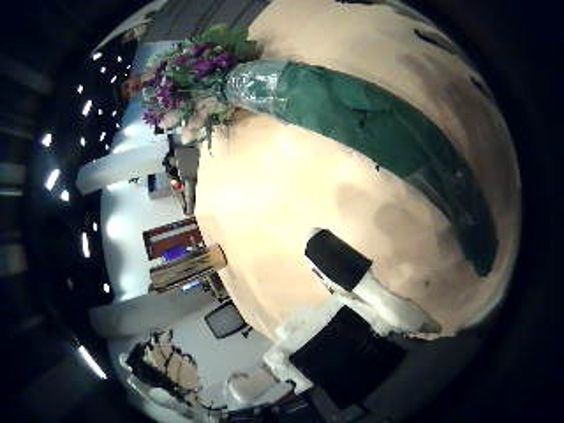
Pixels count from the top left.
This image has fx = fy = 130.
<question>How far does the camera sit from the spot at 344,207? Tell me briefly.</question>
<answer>121 millimeters from the camera.</answer>
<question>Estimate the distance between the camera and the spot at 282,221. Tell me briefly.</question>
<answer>Roughly 189 millimeters.</answer>
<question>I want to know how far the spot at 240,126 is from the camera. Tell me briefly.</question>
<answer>Looks like 210 millimeters.</answer>
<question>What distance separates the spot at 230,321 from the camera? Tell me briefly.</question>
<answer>Its depth is about 1486 millimeters.</answer>
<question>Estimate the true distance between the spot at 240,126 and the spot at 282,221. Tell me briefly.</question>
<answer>Around 183 millimeters, point to point.</answer>
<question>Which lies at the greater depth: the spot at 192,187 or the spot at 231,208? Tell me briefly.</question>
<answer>The spot at 192,187 is farther.</answer>
